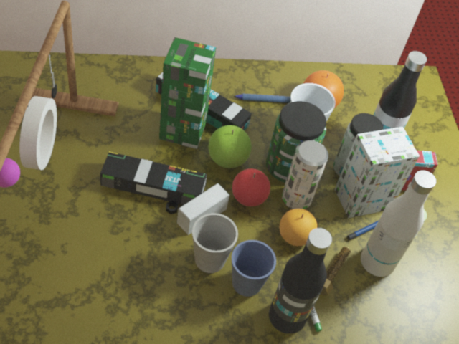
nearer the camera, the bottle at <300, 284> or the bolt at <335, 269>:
bottle
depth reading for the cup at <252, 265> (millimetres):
1095
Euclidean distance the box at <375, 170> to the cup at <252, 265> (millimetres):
247
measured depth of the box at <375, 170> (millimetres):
1091
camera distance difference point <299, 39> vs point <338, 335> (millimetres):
562
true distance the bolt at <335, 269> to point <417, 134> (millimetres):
378
